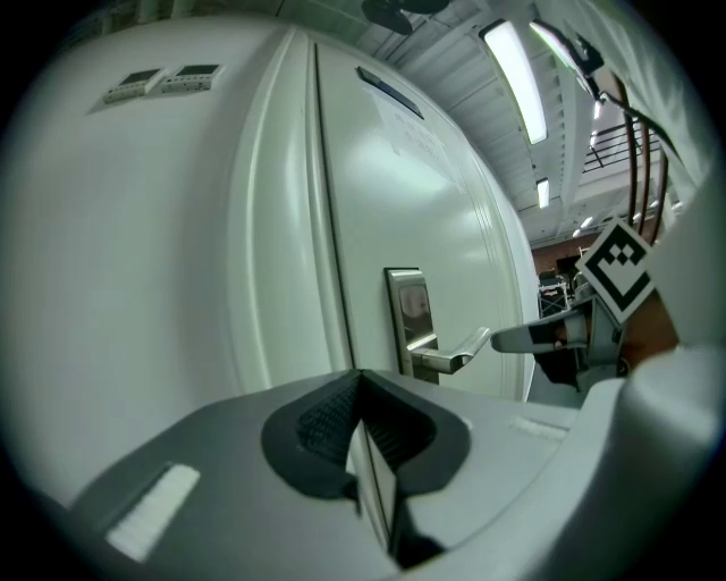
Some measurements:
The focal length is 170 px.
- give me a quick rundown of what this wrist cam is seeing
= A fisheye view of a pale door and wall, with the camera's own gripper across the bottom. Another gripper-like device with a black and white square marker is on the right, near the door. Behind it is an indoor space with long ceiling lights and some railings.
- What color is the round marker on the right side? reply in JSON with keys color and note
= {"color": "black and white", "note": "the marker is square, not round"}
- Is point (427, 216) nearer the camera than point (393, 213), or is it the reverse?
= point (393, 213)
- Distance of point (427, 216) relative to the lock plate seen at (410, 318) in mm? Digits only.
= 203
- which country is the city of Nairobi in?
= Nairobi is in Kenya.
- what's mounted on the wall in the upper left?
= two small panels with dark screens
